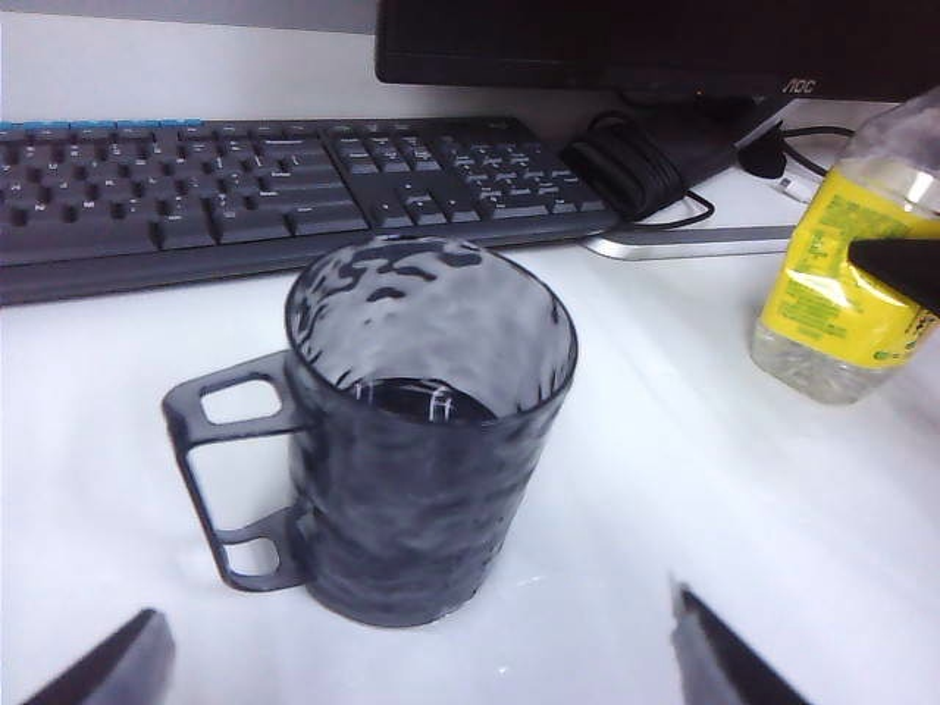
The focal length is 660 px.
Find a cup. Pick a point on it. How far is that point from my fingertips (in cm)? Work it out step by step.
Where the fingertips would meet: pixel (417, 621), depth: about 9.5 cm
Cup: pixel (420, 441), depth: about 14.8 cm
Ahead = object depth - fingertip depth = 14.8 - 9.5 = 5.3 cm
Right of the fingertips: about -0.4 cm
Down from the fingertips: about -1.9 cm
Distance = sqrt(ahead^2 + right^2 + down^2) = sqrt(5.3^2 + (-0.4)^2 + (-1.9)^2) = 5.6 cm
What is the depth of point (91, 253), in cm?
28.3
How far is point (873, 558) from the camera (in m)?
0.27
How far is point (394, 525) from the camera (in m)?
0.17
